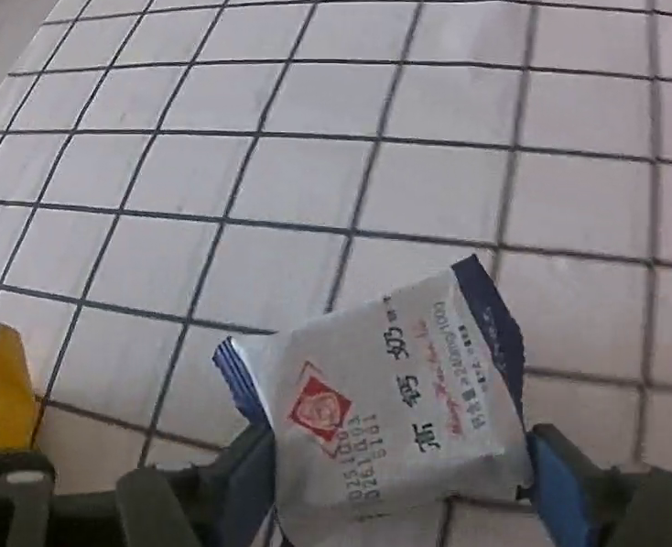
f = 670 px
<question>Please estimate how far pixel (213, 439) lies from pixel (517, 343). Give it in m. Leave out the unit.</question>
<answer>0.10</answer>
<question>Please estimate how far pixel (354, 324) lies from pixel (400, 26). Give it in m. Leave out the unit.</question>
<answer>0.16</answer>
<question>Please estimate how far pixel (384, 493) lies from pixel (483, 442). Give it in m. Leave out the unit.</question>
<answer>0.02</answer>
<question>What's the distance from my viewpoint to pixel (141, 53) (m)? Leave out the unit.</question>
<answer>0.30</answer>
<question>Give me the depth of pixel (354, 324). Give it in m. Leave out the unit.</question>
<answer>0.15</answer>
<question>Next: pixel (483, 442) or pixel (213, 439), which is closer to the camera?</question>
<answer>pixel (483, 442)</answer>
